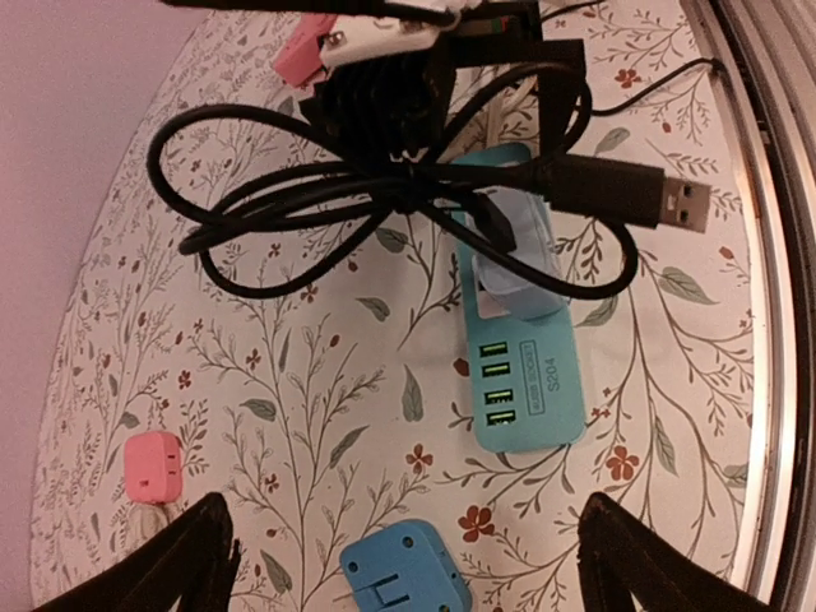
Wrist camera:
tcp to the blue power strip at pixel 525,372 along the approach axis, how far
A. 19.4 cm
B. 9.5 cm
B. 9.5 cm
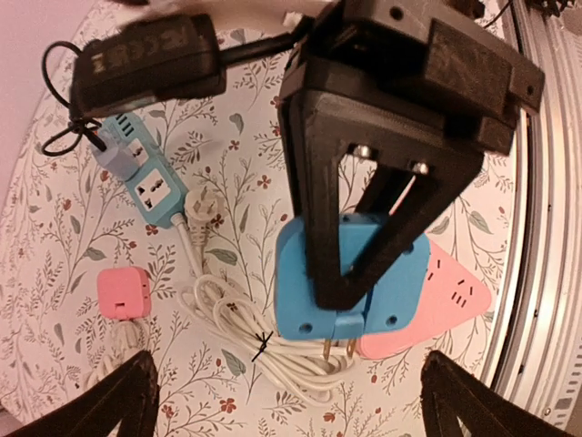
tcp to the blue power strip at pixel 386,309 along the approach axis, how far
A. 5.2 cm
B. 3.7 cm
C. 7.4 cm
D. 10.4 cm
B. 3.7 cm
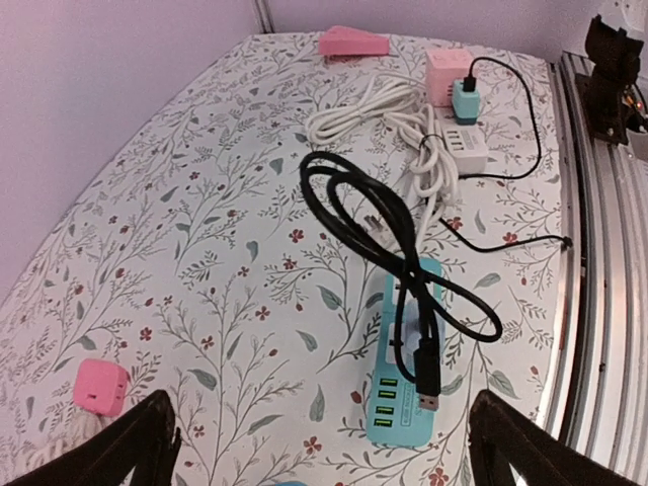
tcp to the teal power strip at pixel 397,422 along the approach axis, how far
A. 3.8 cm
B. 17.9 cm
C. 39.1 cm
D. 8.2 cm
D. 8.2 cm
